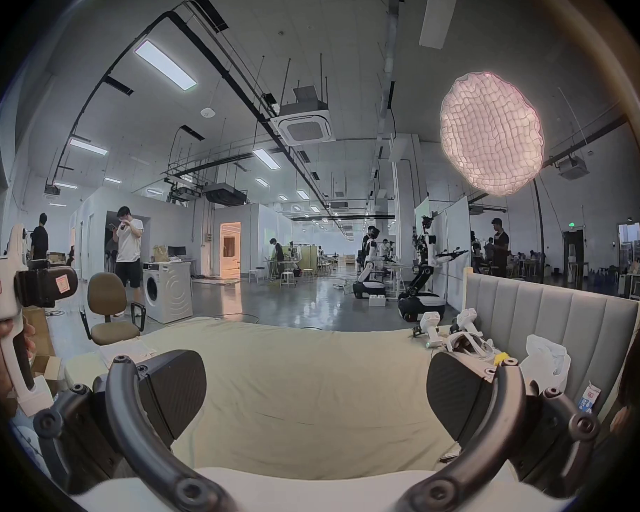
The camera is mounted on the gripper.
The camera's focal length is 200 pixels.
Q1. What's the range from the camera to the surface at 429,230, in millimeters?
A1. That's 2662 millimeters.

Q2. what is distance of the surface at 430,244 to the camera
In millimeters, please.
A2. Close to 2441 millimeters.

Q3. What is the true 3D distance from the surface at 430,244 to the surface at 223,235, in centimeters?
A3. I get 747.0 centimeters.

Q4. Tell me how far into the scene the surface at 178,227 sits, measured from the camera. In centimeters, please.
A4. The depth is 636.2 centimeters.

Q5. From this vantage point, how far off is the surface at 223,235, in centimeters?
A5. Around 750.1 centimeters.

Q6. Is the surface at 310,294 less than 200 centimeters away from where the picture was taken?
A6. no

